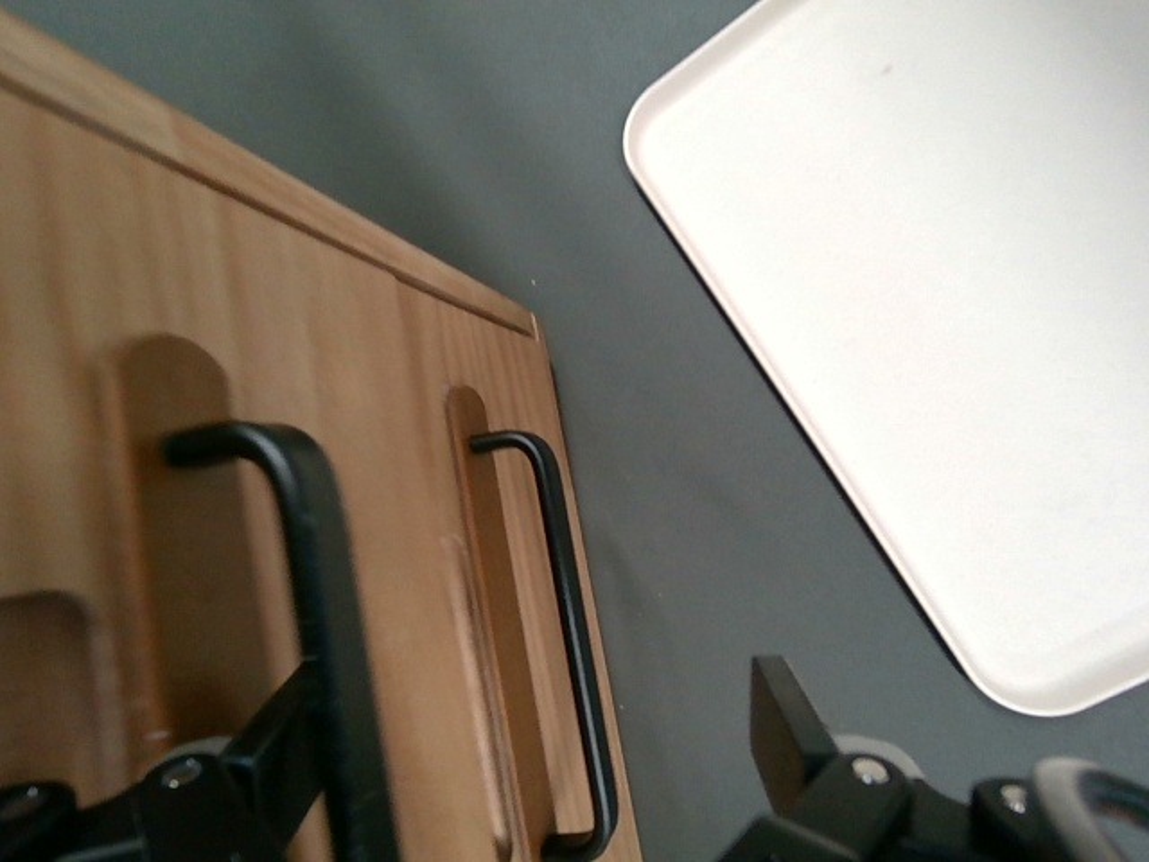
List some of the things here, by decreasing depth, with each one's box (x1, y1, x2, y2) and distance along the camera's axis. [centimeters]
- white tray: [625, 0, 1149, 715]; 35.4 cm
- wooden cabinet: [0, 16, 591, 860]; 14.4 cm

